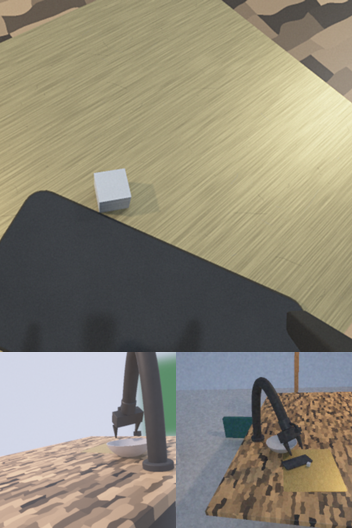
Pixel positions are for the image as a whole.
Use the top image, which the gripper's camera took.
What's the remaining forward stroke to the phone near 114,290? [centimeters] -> Estimated 5.3 cm.
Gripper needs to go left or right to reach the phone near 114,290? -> Left!
